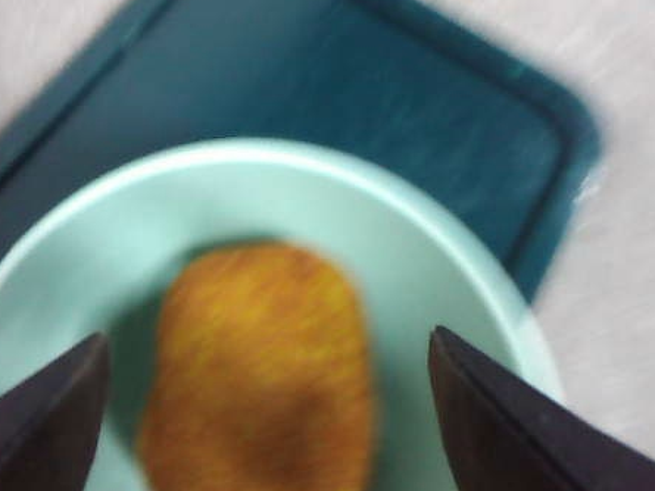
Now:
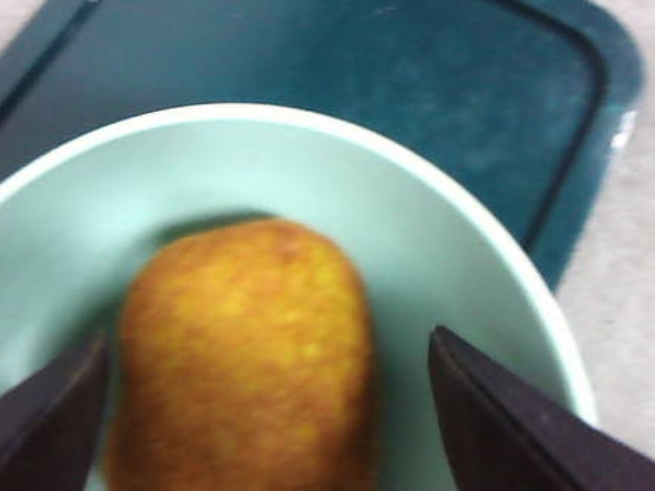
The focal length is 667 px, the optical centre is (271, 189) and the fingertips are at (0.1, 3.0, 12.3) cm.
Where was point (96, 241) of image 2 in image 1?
[135, 254]
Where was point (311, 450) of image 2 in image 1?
[318, 436]
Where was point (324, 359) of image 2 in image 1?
[332, 360]
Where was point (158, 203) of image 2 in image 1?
[187, 226]
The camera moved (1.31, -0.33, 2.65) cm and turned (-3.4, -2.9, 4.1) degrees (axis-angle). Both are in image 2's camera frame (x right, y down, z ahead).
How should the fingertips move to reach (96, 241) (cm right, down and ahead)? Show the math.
Same point in image 1: (135, 254)
Lens distortion: small
Without the rotation = (135, 254) rotated by (3.4, 2.9, -4.1) degrees = (174, 222)
Parallax in x = 174 - 96 = 78 px
Pixels from centre = 174 - 271 = -97 px
Depth = (focal length · move right - pixels from centre · move ahead) / parallax = (667 · 1.31 - (-97) · 2.65) / 78 = (873.77 - (-257.05)) / 78 = 1130.82 / 78 = 14.5 cm
Right of the camera = (x - centre x) · depth / focal length = (96 - 271) · 14.5 / 667 = -3.8 cm
Down from the camera = (y - centre y) · depth / focal length = (241 - 189) · 14.5 / 667 = 1.1 cm
From the fingertips = (right, down, depth) - fingertips = (-3.8, 1.1, 14.5) - (0.1, 3.0, 12.3) = (-3.9, -1.9, 2.2) cm
Between the fingers? no
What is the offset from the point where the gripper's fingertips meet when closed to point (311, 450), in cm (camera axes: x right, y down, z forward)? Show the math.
Same point in image 1: (318, 436)
Lens distortion: small
Without the rotation = (318, 436) rotated by (3.4, 2.9, -4.1) degrees = (367, 388)
Parallax in y = 388 - 450 = -62 px
Pixels from centre = 388 - 189 = 199 px
Depth = (focal length · move down - pixels from centre · move ahead) / parallax = (667 · (-0.33) - 199 · 2.65) / (-62) = (-220.11 - 527.35) / (-62) = -747.46 / (-62) = 12.1 cm
Right of the camera = (x - centre x) · depth / focal length = (311 - 271) · 12.1 / 667 = 0.7 cm
Down from the camera = (y - centre y) · depth / focal length = (450 - 189) · 12.1 / 667 = 4.7 cm
From the fingertips = (right, down, depth) - fingertips = (0.7, 4.7, 12.1) - (0.1, 3.0, 12.3) = (0.6, 1.7, -0.2) cm
Between the fingers? maybe
